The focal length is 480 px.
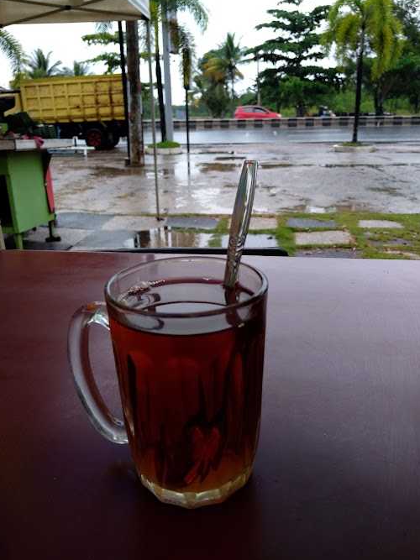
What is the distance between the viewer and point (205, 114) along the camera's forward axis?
40.1m

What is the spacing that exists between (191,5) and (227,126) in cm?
1307

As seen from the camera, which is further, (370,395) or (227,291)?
(370,395)

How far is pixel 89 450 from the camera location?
419mm

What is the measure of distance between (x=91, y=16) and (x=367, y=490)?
14.8 feet

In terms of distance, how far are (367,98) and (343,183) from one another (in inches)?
1361

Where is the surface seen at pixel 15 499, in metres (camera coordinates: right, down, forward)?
(-0.15, 0.17, 0.37)

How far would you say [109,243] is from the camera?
12.6 feet

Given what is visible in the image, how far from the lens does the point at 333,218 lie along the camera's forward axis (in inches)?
173

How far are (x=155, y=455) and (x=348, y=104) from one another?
3744 centimetres

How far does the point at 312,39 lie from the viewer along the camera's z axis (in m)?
27.8

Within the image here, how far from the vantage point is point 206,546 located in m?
0.32

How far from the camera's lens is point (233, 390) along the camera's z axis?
35cm

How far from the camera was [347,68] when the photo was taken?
23.5 m

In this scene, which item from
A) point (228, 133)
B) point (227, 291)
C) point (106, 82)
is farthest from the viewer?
point (228, 133)

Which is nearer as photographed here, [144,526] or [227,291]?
[144,526]

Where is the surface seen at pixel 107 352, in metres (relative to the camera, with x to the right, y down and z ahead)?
(-0.12, 0.09, 0.58)

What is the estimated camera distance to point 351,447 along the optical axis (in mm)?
416

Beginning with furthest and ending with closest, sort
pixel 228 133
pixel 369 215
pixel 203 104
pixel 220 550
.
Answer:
pixel 203 104, pixel 228 133, pixel 369 215, pixel 220 550

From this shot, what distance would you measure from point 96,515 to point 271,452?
0.15 m

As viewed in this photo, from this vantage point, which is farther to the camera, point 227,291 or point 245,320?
point 227,291

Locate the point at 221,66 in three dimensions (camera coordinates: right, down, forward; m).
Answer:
(0.83, -15.64, 34.92)

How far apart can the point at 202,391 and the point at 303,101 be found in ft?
107
